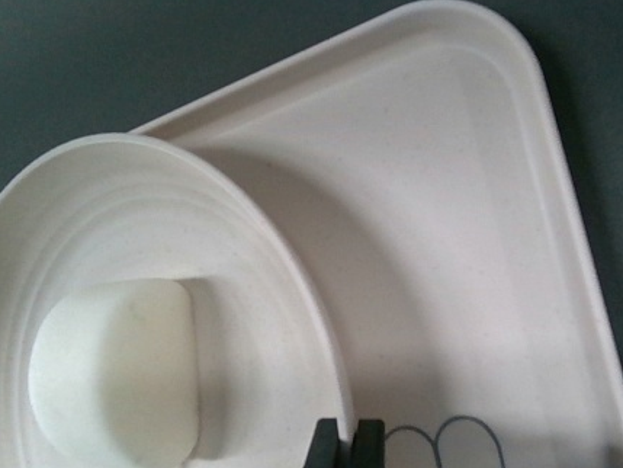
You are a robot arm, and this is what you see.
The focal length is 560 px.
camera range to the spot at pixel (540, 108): 6 in
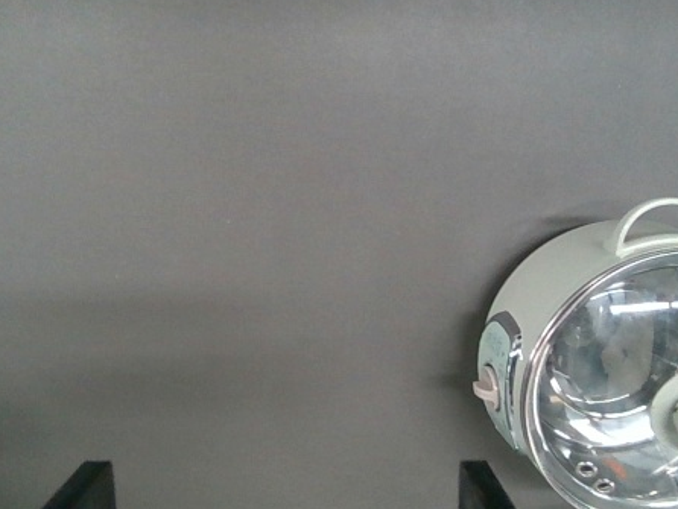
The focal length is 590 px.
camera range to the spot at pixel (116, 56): 21 in
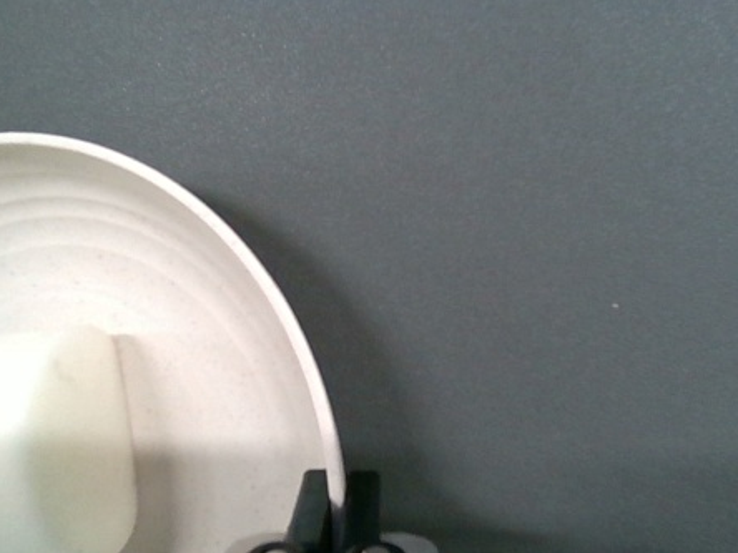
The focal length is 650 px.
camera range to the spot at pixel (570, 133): 6 in
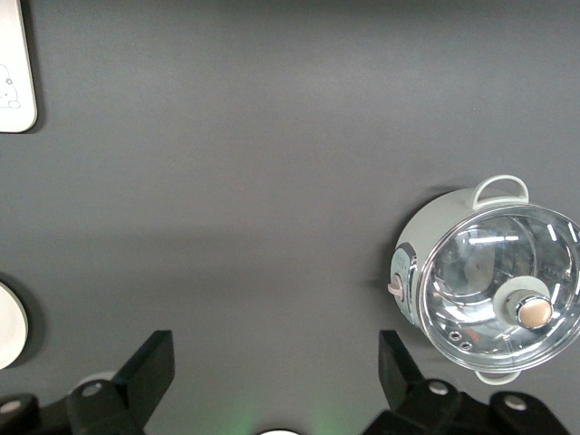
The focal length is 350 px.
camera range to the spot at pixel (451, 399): 4 in
